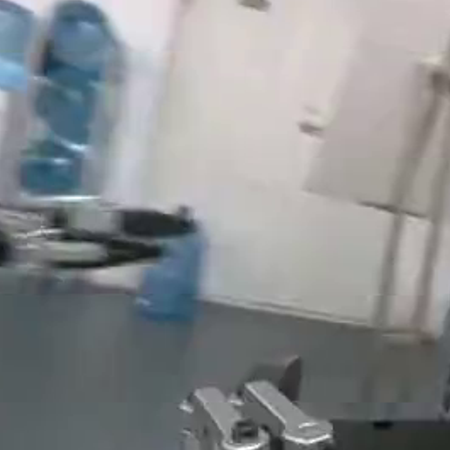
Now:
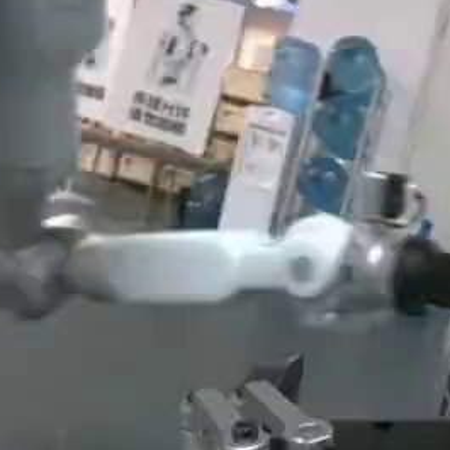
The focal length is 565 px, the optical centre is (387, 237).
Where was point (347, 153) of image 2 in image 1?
[79, 137]
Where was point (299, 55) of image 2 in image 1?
[4, 18]
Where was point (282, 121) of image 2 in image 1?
out of view
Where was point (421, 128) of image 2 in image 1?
[170, 108]
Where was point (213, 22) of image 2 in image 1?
out of view
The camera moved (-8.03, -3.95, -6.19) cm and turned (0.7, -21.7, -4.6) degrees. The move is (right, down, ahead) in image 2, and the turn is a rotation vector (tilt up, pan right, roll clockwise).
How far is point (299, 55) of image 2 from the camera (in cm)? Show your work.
Match in image 1: (4, 18)
Lens distortion: too large to triangulate
Depth by eye: about 209.9 cm
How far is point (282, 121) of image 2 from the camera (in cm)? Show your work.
Match in image 1: out of view, so can't triangulate
Depth by eye: about 210.5 cm
